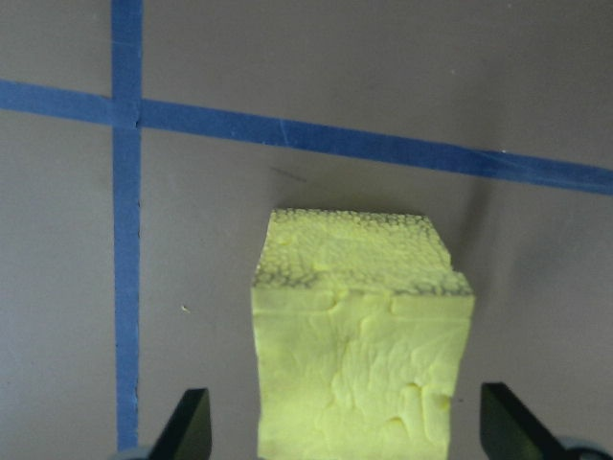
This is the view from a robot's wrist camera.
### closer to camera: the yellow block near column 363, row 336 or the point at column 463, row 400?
the yellow block near column 363, row 336

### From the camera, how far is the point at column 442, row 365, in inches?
~4.8 inches

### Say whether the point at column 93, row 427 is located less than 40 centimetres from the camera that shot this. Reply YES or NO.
YES

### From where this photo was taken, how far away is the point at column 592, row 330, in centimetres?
~18.9 centimetres

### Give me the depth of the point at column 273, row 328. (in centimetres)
~11.8 centimetres

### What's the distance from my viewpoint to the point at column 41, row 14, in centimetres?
~14.4 centimetres

